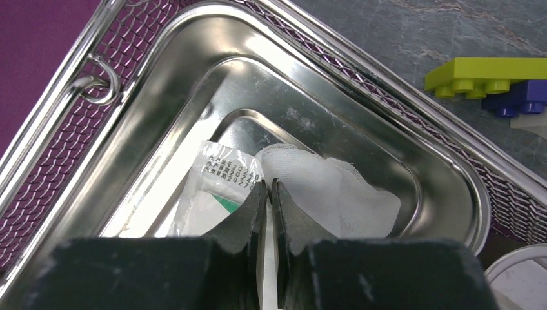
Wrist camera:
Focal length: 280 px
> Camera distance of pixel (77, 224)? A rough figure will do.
Approximately 0.15m.
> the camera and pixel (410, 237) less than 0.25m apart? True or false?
True.
